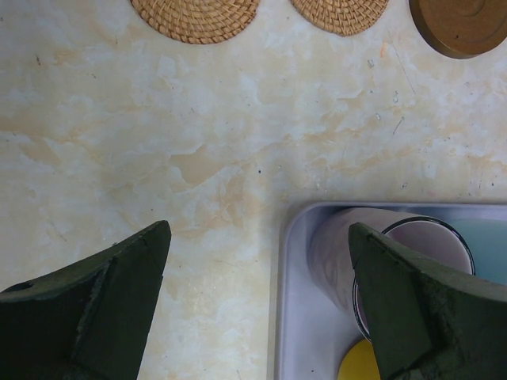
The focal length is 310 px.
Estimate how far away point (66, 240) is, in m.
0.23
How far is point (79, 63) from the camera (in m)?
0.23
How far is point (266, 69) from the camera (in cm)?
25.4
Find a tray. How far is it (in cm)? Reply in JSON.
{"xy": [315, 334], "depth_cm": 27.3}
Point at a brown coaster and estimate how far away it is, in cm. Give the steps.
Position in the image: (192, 21)
Endpoints: (147, 22), (249, 22)
Size in pixels = 249 − 147 = 102 px
True size ≈ 7.8 cm
Distance = focal length × true size ÷ size in pixels = 310 × 7.8 ÷ 102 = 23.7 cm
